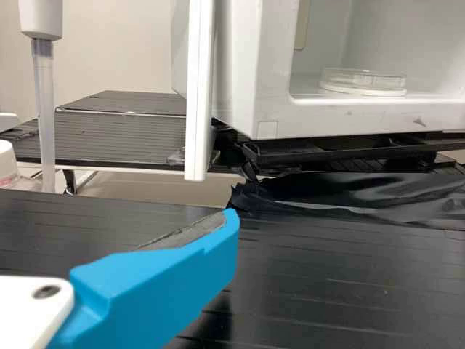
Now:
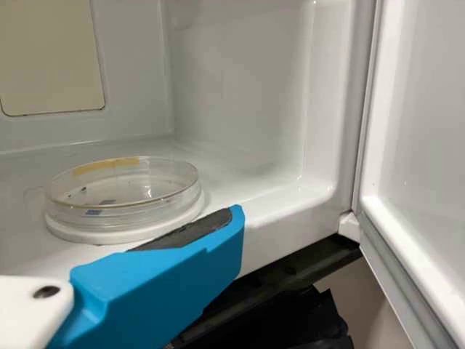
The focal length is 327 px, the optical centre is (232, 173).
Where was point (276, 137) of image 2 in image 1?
[438, 66]
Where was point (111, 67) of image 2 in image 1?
[309, 22]
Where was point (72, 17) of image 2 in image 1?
out of view
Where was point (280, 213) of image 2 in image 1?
[449, 98]
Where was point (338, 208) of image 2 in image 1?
out of view
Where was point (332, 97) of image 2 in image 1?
out of view
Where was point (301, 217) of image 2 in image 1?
[459, 104]
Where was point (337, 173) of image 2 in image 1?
out of view
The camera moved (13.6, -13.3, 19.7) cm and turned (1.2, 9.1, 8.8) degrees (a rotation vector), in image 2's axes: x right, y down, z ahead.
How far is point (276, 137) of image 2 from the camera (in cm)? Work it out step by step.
Match in image 1: (438, 66)
Lens distortion: small
With the camera's turn undone = (438, 66) rotated by (-1.2, -9.1, -8.8) degrees = (354, 57)
Disparity in y = 57 - 137 = -80 px
Pixels from centre = 57 - 173 = -116 px
Depth = (focal length * move down - pixels from centre * move ahead) / disparity = (327 * (-13.3) - (-116) * 19.7) / (-80) = (-4349.1 - (-2285.2)) / (-80) = -2063.9 / (-80) = 25.8 cm
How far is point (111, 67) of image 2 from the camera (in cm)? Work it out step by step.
Match in image 1: (309, 22)
Lens distortion: small
With the camera's turn undone = (309, 22) rotated by (-1.2, -9.1, -8.8) degrees = (233, 27)
Disparity in x = 233 - 111 = 122 px
Pixels from centre = 233 - 232 = 1 px
Depth = (focal length * move right - pixels from centre * move ahead) / disparity = (327 * 13.6 - 1 * 19.7) / 122 = (4447.2 - 19.7) / 122 = 4427.5 / 122 = 36.3 cm
